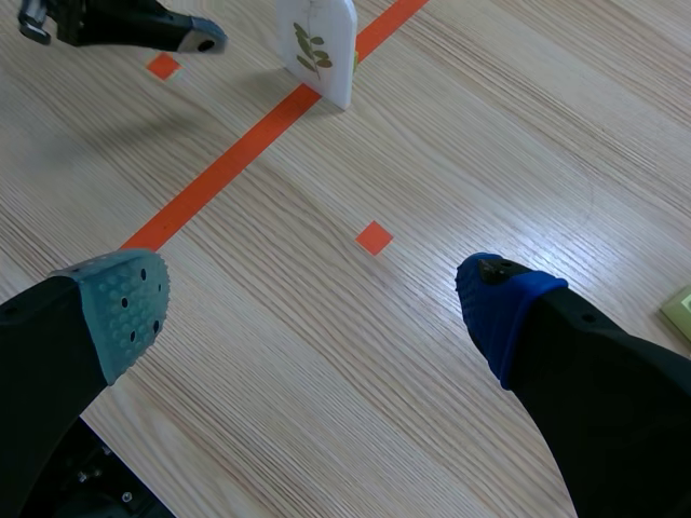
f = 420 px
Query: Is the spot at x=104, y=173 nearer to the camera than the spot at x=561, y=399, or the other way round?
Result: the spot at x=561, y=399
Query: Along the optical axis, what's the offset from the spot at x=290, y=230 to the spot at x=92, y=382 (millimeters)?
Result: -209 mm
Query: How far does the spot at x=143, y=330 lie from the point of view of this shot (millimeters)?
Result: 109 mm
